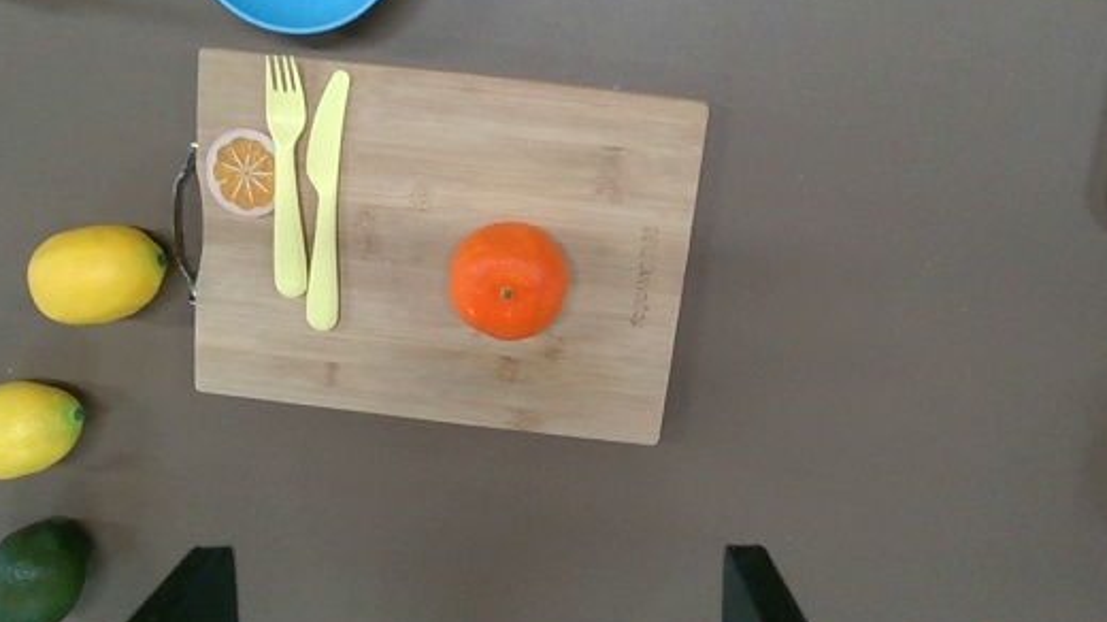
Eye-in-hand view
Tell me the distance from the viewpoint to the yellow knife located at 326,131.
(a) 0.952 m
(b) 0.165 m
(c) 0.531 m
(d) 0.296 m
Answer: c
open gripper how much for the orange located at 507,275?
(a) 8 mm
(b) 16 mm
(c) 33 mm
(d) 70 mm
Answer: d
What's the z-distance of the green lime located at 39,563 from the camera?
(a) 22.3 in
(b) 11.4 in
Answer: a
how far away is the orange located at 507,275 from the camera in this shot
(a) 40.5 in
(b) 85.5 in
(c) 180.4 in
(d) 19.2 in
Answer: d
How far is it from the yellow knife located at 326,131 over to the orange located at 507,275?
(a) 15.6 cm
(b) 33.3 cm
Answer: a
